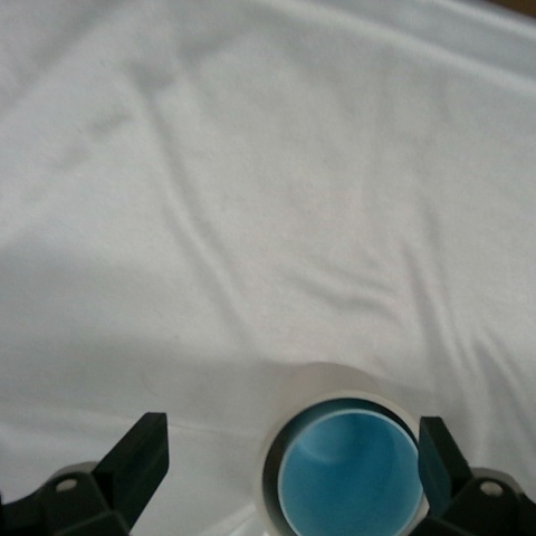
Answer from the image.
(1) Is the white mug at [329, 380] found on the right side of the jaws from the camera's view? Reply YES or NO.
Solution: YES
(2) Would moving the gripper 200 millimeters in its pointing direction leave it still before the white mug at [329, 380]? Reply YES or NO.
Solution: NO
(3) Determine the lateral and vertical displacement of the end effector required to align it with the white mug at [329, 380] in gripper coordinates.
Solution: 16 millimeters right / 25 millimeters down
